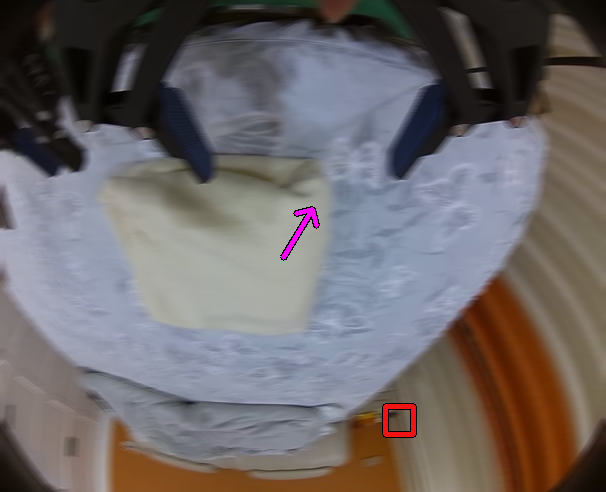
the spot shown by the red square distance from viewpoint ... 61.7 in
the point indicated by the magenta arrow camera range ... 7.6 in
